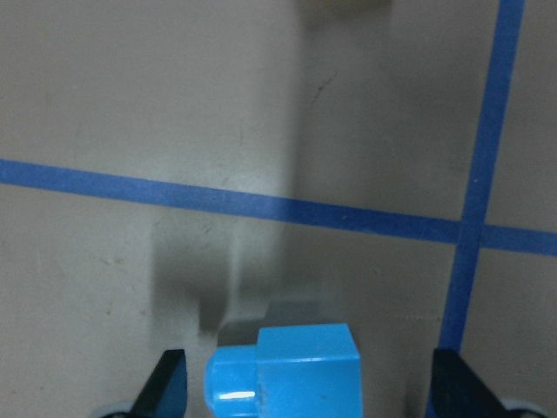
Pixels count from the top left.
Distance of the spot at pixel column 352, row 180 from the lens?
164 millimeters
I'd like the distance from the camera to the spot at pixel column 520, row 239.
167 millimeters
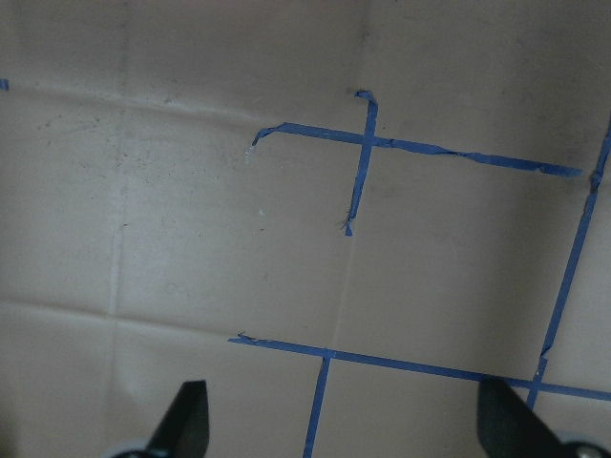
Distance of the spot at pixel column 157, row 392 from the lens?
522 millimeters
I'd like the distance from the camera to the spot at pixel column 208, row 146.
458 millimeters
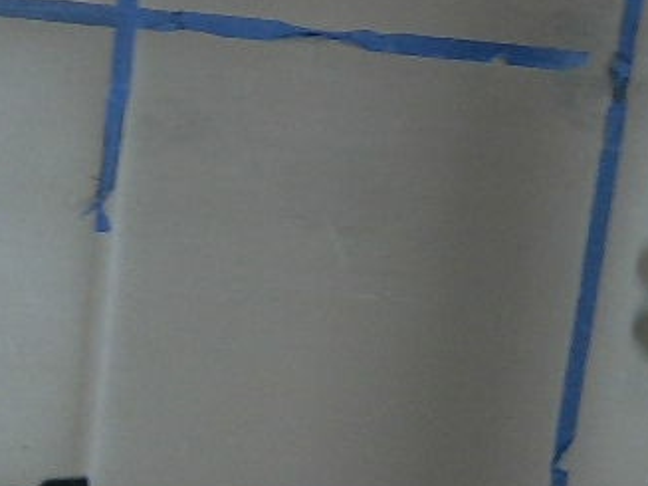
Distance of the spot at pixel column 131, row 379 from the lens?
456 millimeters
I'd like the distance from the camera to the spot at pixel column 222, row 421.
465 millimeters
